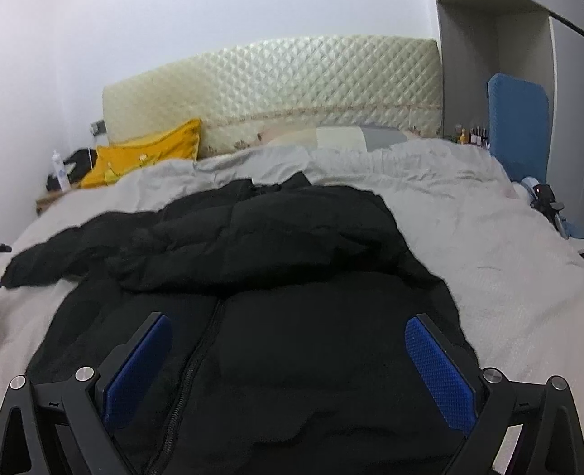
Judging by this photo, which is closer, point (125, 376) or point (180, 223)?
point (125, 376)

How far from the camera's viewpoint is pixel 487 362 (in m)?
0.231

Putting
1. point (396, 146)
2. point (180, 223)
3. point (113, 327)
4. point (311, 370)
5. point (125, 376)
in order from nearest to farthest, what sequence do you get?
point (125, 376), point (311, 370), point (113, 327), point (180, 223), point (396, 146)

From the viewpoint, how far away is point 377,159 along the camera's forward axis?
0.758 m

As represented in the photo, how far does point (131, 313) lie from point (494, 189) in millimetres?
891

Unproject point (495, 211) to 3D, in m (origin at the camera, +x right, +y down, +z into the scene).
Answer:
(0.478, -0.058, 0.523)

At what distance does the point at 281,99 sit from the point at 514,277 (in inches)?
44.60

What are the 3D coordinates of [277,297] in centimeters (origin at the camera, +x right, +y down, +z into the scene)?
(-1.7, 7.1, 32.4)

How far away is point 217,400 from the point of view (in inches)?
7.64

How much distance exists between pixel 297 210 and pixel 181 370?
25.3cm

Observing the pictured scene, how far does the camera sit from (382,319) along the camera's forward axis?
28.2cm

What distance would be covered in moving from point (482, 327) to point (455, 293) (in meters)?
0.071

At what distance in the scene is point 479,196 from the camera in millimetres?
608

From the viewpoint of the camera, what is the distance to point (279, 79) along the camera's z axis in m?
1.104

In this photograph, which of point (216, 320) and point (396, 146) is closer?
point (216, 320)

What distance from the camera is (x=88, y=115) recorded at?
1257 mm

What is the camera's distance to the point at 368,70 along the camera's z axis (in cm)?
104.8

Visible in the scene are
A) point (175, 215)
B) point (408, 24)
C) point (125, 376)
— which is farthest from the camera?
point (408, 24)

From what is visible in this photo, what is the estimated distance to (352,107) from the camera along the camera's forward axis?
3.726 feet

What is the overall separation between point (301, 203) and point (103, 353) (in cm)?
33.1

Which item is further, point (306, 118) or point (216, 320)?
point (306, 118)

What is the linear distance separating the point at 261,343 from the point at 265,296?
0.081 metres

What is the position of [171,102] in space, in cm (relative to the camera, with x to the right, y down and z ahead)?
(-58.4, -65.9, 114.9)
